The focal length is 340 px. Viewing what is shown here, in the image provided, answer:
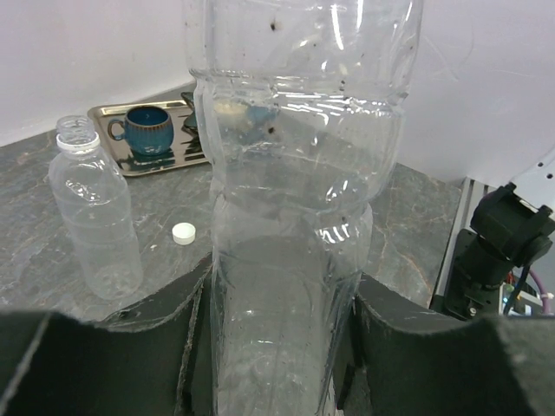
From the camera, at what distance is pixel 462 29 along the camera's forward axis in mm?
602

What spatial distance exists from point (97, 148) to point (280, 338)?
0.881 ft

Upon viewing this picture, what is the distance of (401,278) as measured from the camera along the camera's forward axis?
1.603 feet

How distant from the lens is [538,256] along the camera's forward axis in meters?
0.408

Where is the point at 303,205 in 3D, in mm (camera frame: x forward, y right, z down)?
(79, 5, -1)

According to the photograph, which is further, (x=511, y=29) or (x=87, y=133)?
(x=511, y=29)

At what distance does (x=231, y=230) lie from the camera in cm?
8.3

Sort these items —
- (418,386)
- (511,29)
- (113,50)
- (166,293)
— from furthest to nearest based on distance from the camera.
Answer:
1. (113,50)
2. (511,29)
3. (166,293)
4. (418,386)

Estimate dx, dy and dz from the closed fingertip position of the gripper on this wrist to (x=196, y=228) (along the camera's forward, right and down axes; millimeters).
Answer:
(346, -124, 9)

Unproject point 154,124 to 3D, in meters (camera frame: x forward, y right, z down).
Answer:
(0.606, -0.228, -0.152)

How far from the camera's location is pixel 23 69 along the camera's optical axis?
57.2 cm

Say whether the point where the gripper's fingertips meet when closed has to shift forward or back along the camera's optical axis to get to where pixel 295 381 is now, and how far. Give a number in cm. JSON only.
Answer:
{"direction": "back", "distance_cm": 5.2}

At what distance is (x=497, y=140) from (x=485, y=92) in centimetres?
10.5

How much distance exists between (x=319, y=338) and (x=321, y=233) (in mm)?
32

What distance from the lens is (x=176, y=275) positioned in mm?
429

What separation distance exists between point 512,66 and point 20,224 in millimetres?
825

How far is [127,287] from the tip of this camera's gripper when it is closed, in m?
0.304

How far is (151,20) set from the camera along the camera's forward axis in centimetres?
74.0

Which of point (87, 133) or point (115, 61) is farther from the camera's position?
point (115, 61)

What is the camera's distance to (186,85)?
0.903 meters

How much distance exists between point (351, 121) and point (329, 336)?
0.057 metres

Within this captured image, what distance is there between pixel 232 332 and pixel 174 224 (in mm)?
422

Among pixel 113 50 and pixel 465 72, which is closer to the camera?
pixel 465 72

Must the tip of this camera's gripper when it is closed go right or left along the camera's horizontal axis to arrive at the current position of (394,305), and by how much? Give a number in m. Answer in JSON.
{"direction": "right", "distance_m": 0.029}

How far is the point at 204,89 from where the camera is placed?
75mm

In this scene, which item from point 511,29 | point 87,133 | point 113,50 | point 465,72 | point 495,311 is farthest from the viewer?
point 113,50

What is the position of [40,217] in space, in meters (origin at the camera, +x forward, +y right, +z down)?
(0.460, -0.331, 0.012)
